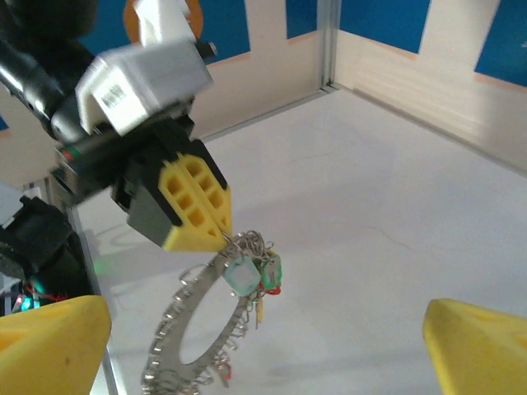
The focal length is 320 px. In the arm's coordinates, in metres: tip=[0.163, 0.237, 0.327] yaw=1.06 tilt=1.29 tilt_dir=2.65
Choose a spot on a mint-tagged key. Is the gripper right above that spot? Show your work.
Mint-tagged key: at (242, 275)
Spot straight below the gripper: below the picture
Offset right in the picture: about -0.023 m
Offset up in the picture: about 0.080 m
Picture right, in the arm's axes = (cos(yaw), sin(yaw)) = (cos(1.06), sin(1.06)) = (0.489, 0.872)
Picture up, in the arm's axes = (-sin(yaw), cos(yaw)) = (-0.872, 0.489)
Move = offset right * picture right + offset up * picture up = -0.023 * (0.489, 0.872) + 0.080 * (-0.872, 0.489) = (-0.081, 0.019) m
Goal = tip + move = (0.163, 0.237) + (-0.081, 0.019) = (0.082, 0.256) m
Length of the move = sqrt((-0.081)^2 + 0.019^2) = 0.083 m
Lined up (within 0.02 m)? 0.083 >= 0.02, so no
